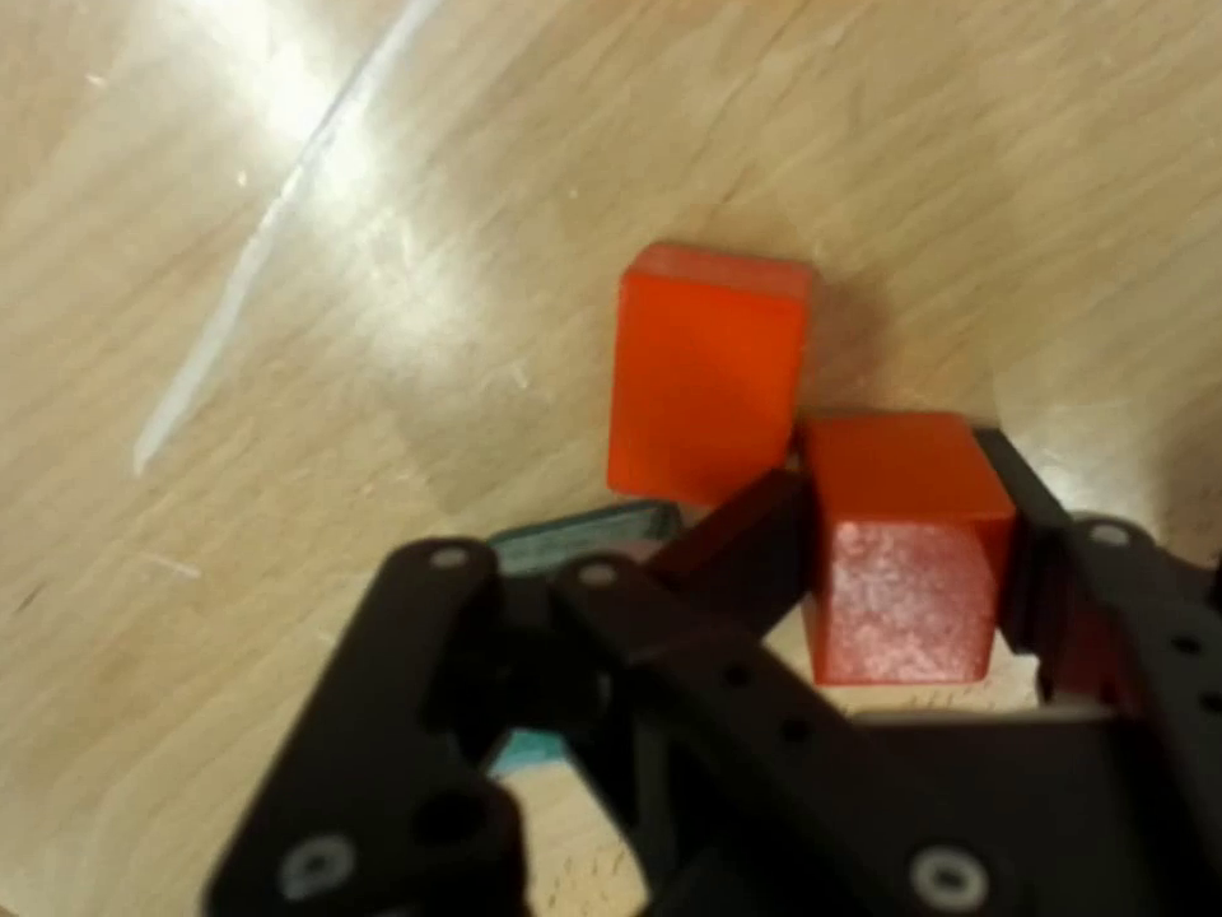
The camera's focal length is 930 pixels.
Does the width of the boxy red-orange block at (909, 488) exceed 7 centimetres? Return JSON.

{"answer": false}

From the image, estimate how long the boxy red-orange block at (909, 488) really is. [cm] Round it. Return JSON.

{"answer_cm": 5}

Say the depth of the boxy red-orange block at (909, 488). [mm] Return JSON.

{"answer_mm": 143}

